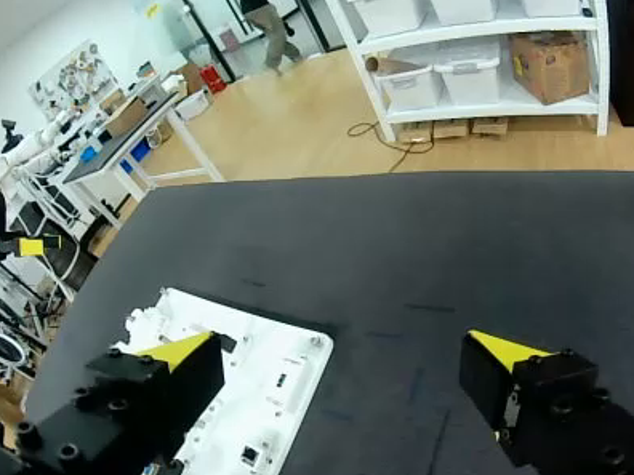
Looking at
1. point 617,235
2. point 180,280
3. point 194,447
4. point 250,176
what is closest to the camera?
point 617,235

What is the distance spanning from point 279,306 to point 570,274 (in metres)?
0.298

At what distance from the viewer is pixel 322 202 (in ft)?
1.489

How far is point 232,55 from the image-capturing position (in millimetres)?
3520

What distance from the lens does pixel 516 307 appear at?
24.5 centimetres

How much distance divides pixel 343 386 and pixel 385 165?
1386 millimetres

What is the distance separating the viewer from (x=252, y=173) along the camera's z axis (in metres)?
2.052

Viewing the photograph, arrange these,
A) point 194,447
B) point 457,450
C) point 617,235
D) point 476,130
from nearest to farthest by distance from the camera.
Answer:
1. point 457,450
2. point 617,235
3. point 194,447
4. point 476,130

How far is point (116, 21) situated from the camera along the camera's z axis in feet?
9.600

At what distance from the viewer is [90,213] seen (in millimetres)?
3002

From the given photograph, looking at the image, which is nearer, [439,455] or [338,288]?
[439,455]

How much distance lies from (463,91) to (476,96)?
6.2 centimetres

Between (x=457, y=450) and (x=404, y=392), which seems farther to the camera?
(x=404, y=392)

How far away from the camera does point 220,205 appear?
0.578 meters

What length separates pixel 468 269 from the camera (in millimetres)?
292

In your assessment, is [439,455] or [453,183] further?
[453,183]

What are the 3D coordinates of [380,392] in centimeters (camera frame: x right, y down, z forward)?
(5.0, 13.1, 25.9)

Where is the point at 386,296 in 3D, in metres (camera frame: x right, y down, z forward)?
(0.066, 0.057, 0.317)

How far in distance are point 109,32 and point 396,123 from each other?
3643 mm

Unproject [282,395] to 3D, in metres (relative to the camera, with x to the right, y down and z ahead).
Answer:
(-0.034, 0.144, 0.285)

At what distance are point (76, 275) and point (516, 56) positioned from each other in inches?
101.22

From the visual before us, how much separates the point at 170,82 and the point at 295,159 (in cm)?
248.2

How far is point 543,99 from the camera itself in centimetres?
110.1
